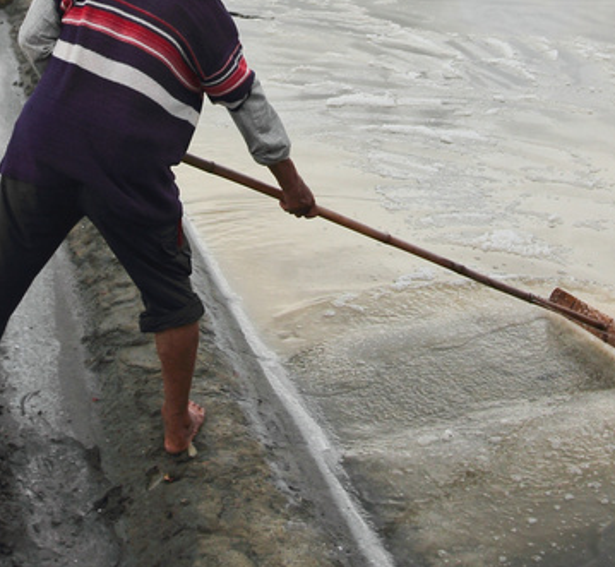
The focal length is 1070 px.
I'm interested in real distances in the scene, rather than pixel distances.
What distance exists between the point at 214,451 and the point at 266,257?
1.18 metres

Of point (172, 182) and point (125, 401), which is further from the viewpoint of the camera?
point (125, 401)

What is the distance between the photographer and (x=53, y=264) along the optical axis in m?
3.50

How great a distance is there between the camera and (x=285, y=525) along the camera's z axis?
223 centimetres

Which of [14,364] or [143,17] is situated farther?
[14,364]

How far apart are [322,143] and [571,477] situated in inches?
84.7

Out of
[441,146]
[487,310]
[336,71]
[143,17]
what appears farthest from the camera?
[336,71]

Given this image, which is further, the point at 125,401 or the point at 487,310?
the point at 487,310

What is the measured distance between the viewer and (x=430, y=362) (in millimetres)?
2963

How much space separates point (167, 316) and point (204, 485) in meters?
0.42

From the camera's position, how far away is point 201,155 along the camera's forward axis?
4129 mm

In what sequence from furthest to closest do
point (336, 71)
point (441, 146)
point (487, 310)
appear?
point (336, 71) → point (441, 146) → point (487, 310)

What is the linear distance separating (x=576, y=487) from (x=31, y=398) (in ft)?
4.54

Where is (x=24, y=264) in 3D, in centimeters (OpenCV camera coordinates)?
(-54, -4, 204)

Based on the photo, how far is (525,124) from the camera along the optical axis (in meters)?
4.57

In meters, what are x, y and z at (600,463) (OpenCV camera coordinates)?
(0.71, 0.44, 2.60)

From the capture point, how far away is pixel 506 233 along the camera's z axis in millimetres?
3648

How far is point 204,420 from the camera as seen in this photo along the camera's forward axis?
100 inches

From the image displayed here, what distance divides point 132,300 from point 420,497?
108cm

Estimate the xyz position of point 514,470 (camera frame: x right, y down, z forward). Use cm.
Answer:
(50, 45, 257)

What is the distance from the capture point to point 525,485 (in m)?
2.52

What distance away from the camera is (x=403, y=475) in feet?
8.35

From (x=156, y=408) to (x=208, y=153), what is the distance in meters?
1.79
